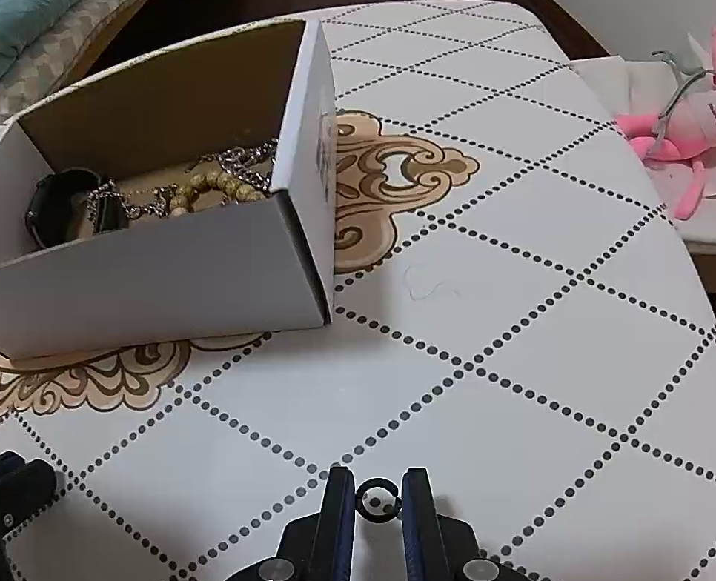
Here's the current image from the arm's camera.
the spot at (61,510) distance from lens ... 0.143 m
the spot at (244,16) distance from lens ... 1.435 m
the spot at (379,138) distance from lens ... 0.229 m
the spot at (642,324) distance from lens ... 0.156 m
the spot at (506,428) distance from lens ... 0.142 m
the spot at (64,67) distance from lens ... 0.539 m
